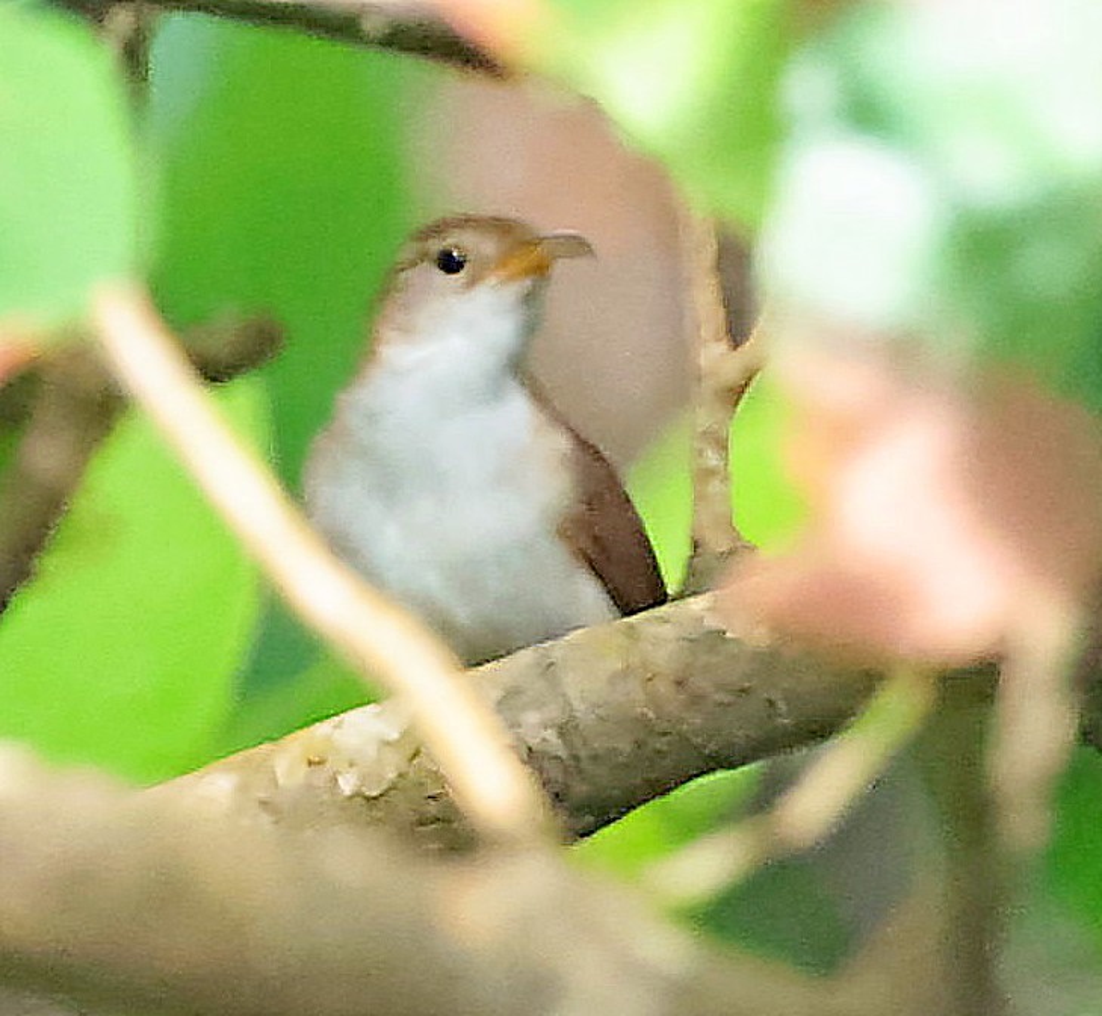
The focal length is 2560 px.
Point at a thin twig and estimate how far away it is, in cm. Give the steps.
Position in the image: (324, 578)
Endpoints: (97, 301), (537, 836)
Size in the image = √((537 − 97)² + (836 − 301)²) = 693 px
Actual size ≈ 9.5 cm
Distance = focal length × actual size / size in the image = 2560 × 9.5 / 693 = 35.1 cm
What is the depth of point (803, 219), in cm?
33.1
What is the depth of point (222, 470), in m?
0.35
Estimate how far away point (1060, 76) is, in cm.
32.6
